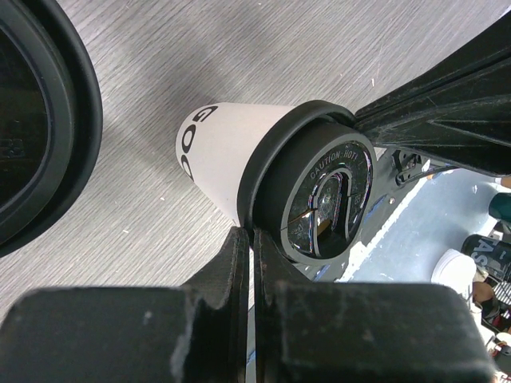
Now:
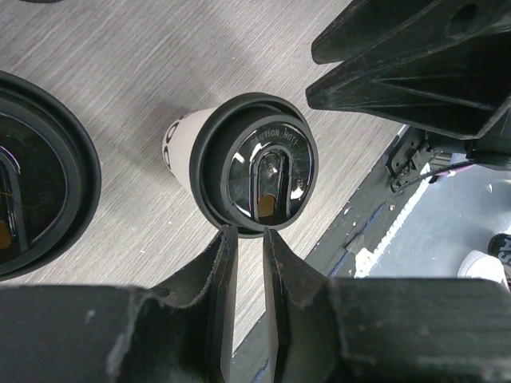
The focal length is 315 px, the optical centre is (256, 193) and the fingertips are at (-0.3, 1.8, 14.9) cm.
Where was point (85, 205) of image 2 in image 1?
[69, 182]
